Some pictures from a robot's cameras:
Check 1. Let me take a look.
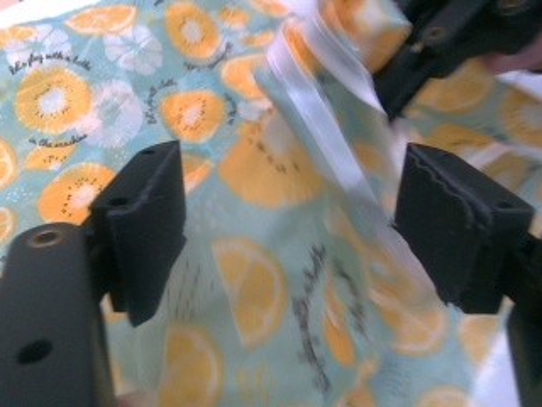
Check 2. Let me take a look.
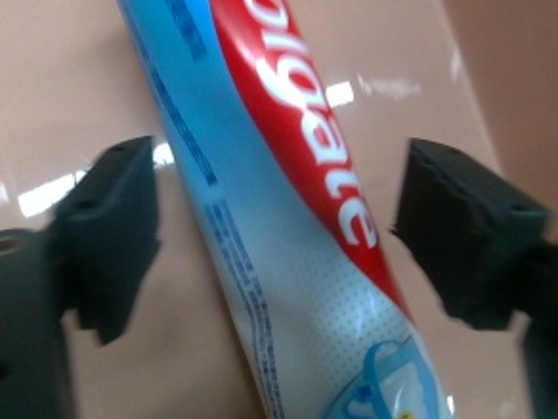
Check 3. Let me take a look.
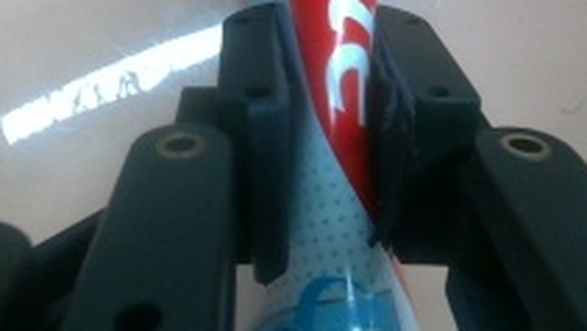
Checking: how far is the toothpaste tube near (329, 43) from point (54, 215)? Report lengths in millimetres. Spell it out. Seventy-seven millimetres.
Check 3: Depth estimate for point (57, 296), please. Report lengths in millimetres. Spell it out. Sixty-nine millimetres.
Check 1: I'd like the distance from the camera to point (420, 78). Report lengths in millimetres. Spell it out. One hundred thirty-four millimetres.
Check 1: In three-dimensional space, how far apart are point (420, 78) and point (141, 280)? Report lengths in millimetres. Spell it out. One hundred seventeen millimetres.
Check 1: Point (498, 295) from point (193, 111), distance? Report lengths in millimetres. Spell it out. Two hundred twenty-one millimetres.
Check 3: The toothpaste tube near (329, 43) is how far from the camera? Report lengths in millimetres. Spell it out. Ninety-five millimetres.
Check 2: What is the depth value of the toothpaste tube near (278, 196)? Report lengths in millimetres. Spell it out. One hundred eight millimetres.
